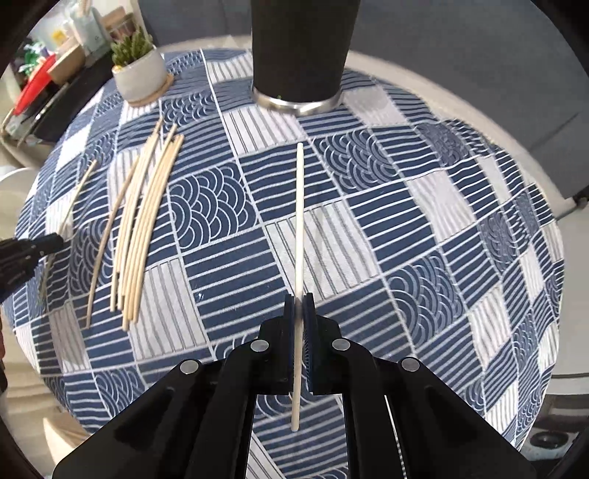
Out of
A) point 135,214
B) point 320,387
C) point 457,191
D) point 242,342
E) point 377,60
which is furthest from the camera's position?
point 377,60

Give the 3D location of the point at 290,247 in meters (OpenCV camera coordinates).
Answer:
(-0.002, 0.002, 0.165)

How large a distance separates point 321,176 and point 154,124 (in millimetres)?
203

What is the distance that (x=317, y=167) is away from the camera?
18.8 cm

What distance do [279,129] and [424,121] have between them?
0.620 feet

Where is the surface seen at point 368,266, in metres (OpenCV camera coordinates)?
(0.056, 0.016, 0.163)

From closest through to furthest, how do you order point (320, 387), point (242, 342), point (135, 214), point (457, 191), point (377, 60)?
point (320, 387), point (242, 342), point (135, 214), point (457, 191), point (377, 60)

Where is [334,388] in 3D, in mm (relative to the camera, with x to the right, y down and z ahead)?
(13, 47, 63)

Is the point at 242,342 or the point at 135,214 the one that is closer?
the point at 242,342

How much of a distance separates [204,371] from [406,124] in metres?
0.292

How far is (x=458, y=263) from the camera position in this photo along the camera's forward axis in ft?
0.552

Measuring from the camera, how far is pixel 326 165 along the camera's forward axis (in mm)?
189

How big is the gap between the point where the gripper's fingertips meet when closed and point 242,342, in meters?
0.049

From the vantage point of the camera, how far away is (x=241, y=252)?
0.530ft

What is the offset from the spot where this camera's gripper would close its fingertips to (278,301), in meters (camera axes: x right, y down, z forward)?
(-0.012, 0.003, 0.023)

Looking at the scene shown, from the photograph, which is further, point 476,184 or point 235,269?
point 476,184

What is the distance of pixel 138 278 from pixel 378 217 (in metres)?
0.202

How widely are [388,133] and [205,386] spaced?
0.260m

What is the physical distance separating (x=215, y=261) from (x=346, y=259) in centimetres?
9.7

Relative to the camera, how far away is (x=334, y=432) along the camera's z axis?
0.404 ft

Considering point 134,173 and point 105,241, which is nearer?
point 105,241

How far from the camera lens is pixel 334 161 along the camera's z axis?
7.51 inches

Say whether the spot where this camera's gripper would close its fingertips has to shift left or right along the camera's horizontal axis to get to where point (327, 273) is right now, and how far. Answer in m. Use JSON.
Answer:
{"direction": "right", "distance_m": 0.023}

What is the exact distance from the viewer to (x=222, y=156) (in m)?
0.187

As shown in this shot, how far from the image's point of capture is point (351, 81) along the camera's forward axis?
0.237 m

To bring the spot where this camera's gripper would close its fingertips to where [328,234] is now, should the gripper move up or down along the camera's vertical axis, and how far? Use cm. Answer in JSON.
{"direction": "up", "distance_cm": 4.5}

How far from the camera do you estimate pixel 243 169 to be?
0.183 m
